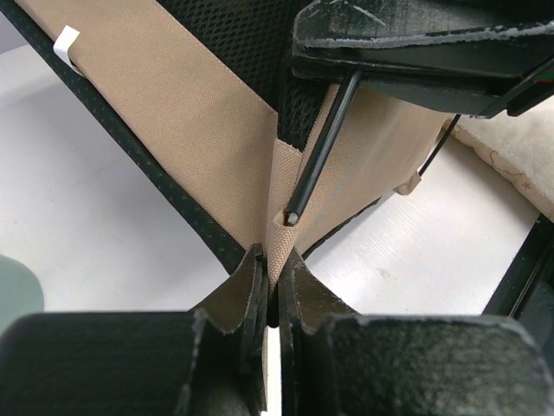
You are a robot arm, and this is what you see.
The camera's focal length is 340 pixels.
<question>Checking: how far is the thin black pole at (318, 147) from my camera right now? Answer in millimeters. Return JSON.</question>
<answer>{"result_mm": 123}</answer>
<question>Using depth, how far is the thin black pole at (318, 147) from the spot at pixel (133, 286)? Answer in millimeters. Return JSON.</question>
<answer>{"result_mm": 301}</answer>
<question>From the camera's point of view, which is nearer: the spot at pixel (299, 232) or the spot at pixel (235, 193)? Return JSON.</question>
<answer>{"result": "spot at pixel (299, 232)"}</answer>
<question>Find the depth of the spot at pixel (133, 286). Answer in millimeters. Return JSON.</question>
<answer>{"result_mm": 354}</answer>
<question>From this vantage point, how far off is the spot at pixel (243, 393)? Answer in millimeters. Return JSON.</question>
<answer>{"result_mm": 66}</answer>
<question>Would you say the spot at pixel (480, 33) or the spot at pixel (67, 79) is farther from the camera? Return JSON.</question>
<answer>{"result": "spot at pixel (67, 79)"}</answer>
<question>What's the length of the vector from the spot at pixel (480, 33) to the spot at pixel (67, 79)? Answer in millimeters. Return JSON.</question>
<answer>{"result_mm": 214}</answer>
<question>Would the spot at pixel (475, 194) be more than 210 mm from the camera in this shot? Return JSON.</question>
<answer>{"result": true}</answer>
